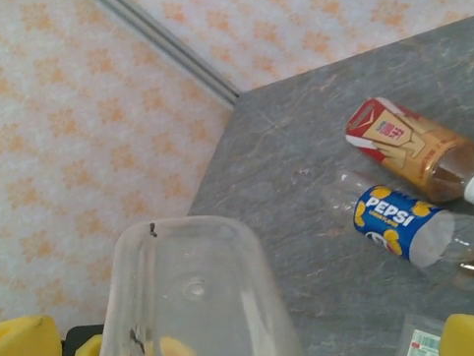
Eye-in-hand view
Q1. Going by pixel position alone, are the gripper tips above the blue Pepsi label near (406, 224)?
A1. no

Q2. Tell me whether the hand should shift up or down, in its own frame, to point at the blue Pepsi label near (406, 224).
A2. down

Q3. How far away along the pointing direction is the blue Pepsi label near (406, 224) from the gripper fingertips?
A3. 23.1 cm

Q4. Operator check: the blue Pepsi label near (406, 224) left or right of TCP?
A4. right

